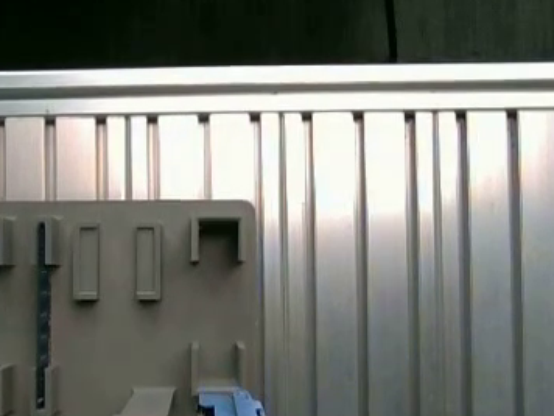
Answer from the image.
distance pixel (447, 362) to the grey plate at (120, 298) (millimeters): 253
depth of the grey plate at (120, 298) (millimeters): 445
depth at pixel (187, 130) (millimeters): 476
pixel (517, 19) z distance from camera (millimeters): 1383
